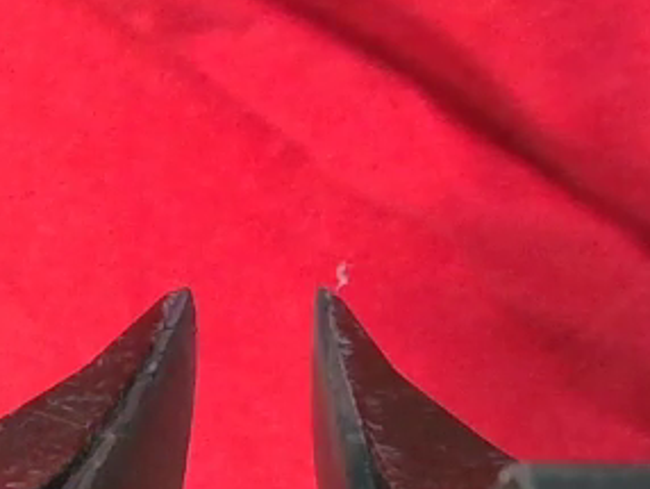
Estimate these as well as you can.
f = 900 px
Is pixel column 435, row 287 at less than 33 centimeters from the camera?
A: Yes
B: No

A

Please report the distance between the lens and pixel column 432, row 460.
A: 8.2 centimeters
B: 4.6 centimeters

A

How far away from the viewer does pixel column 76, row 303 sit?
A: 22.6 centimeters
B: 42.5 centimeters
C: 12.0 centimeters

A

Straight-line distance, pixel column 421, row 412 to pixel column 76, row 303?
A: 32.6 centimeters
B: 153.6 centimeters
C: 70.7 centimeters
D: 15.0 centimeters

D

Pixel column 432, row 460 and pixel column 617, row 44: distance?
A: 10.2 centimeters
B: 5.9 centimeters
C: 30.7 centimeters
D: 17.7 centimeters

A

